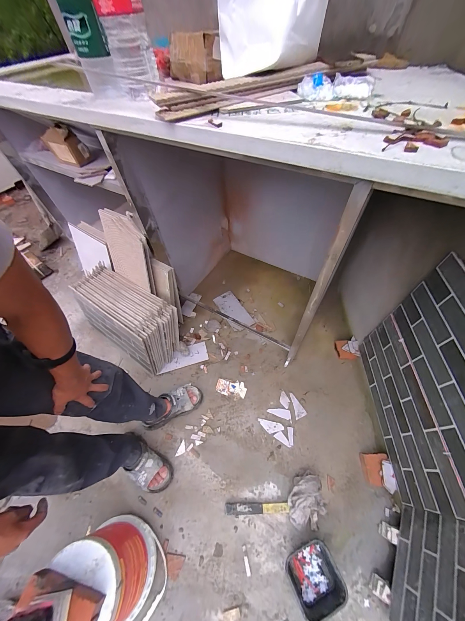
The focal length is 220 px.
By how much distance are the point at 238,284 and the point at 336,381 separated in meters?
0.903

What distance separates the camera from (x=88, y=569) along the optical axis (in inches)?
23.55

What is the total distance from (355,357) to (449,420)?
0.539 meters

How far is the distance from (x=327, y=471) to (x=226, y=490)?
0.433m

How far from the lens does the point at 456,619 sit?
464mm

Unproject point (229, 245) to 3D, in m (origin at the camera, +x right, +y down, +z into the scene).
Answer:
(-0.022, -0.559, 1.924)

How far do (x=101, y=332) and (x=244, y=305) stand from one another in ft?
3.000

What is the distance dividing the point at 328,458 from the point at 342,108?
3.949 ft

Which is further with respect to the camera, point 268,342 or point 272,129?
point 268,342

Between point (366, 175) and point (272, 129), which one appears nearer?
point (366, 175)

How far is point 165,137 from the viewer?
562 millimetres

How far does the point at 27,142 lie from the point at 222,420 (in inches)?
72.49

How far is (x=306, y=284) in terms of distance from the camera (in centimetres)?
155.9

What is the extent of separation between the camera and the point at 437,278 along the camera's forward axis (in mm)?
659

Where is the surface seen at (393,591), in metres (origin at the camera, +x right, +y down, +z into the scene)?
(0.478, 0.834, 0.627)

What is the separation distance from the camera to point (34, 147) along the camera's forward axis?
4.119 feet

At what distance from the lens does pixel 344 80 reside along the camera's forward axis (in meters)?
0.565

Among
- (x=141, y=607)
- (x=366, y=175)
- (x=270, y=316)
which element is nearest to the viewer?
(x=366, y=175)

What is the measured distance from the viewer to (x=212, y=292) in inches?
62.20

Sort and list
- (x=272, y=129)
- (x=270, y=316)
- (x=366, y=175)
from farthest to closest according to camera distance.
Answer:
(x=270, y=316)
(x=272, y=129)
(x=366, y=175)

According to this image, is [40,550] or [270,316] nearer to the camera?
[40,550]

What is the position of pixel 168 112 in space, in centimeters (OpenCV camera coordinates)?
(-15.1, -46.8, 53.2)

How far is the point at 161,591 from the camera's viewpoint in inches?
29.30
